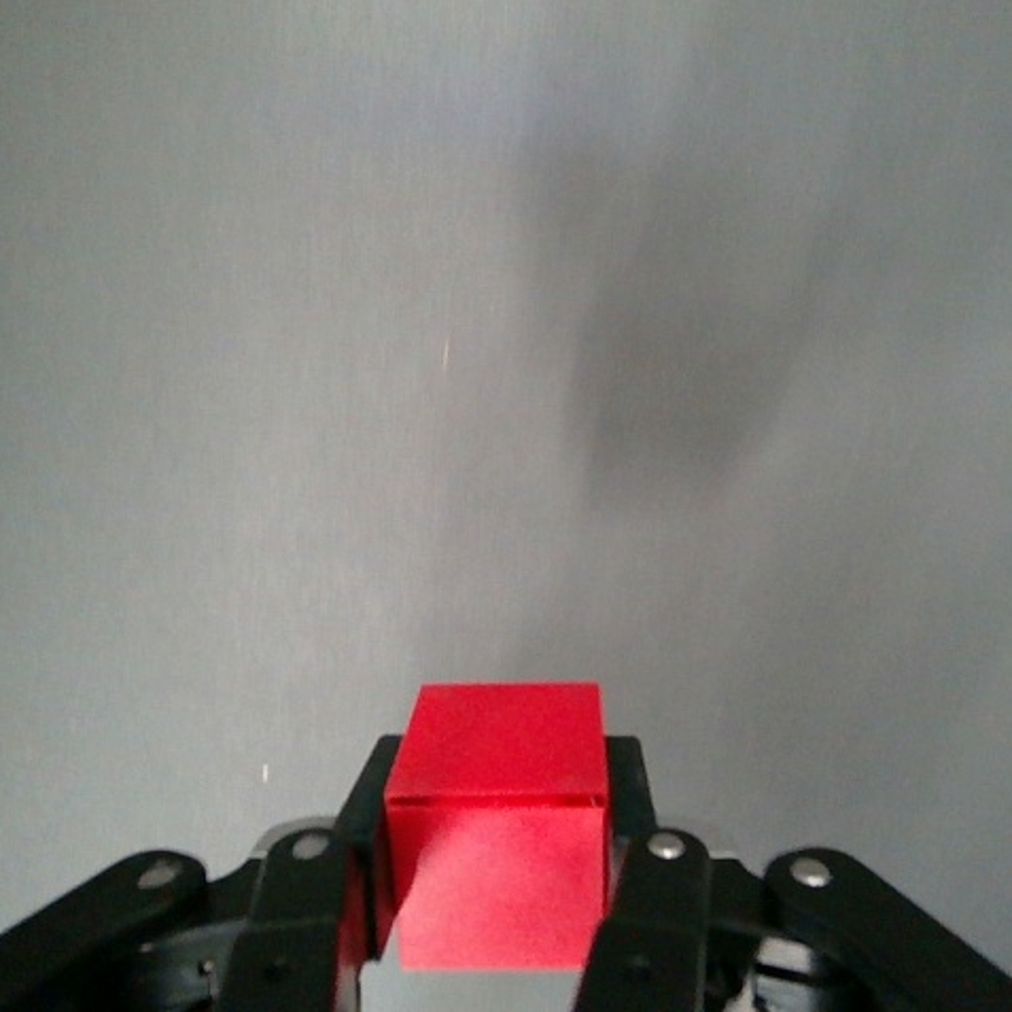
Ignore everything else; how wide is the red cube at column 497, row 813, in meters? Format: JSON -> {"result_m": 0.04}
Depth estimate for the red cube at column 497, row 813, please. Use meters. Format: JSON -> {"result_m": 0.13}
